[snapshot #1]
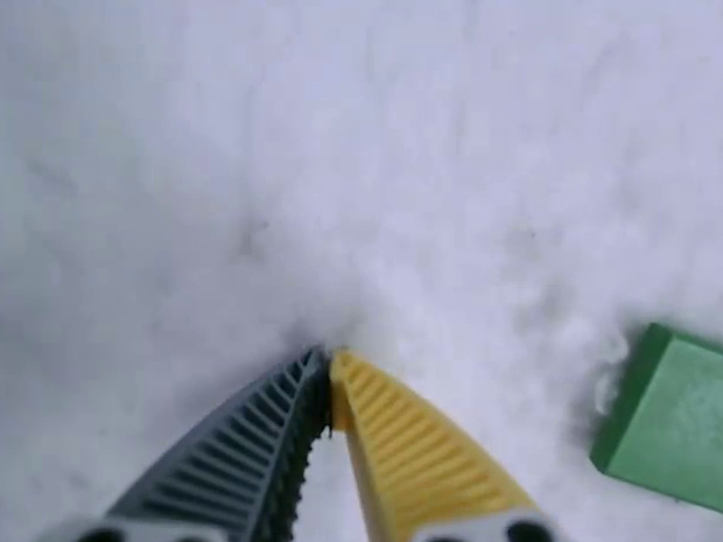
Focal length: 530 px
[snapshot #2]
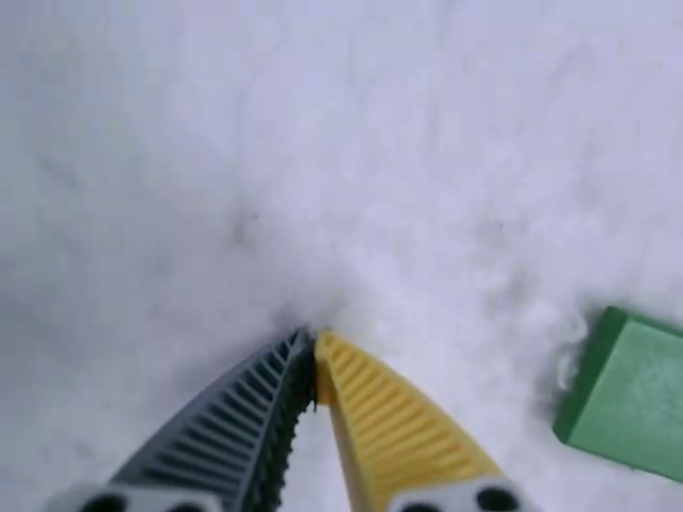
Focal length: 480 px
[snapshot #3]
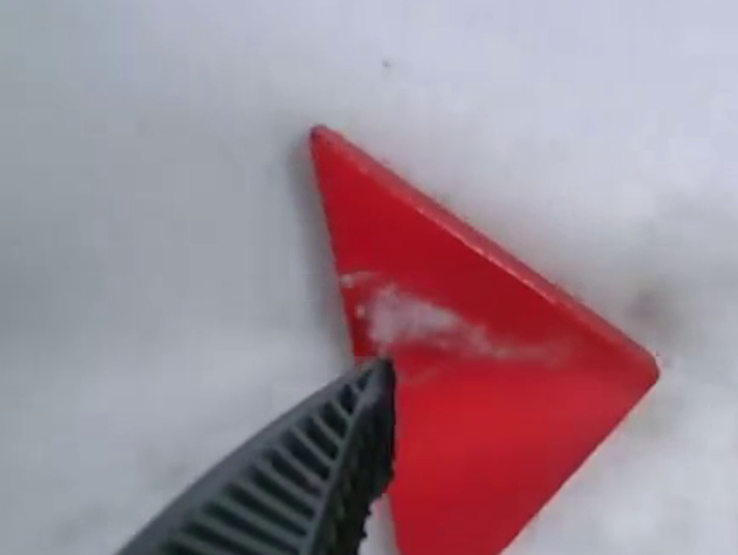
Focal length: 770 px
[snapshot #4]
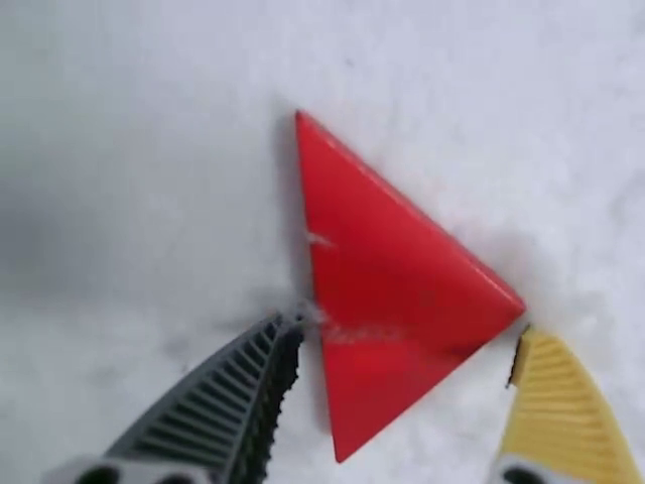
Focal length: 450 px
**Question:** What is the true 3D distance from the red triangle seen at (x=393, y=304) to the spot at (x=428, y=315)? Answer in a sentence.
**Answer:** The spot at (x=428, y=315) lies at a distance from the red triangle seen at (x=393, y=304) of about 0.9 centimeters.

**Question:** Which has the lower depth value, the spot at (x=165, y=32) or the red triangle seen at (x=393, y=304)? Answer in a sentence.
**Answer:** Of the spot at (x=165, y=32) and the red triangle seen at (x=393, y=304), the camera is closer to the spot at (x=165, y=32).

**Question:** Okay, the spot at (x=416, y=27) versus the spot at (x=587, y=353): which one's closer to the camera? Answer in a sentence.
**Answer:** Of the spot at (x=416, y=27) and the spot at (x=587, y=353), nearest the camera position is the spot at (x=416, y=27).

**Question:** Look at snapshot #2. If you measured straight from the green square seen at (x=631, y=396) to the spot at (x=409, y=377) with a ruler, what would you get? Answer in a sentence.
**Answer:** The green square seen at (x=631, y=396) and the spot at (x=409, y=377) sit about 5.2 centimeters from each other.

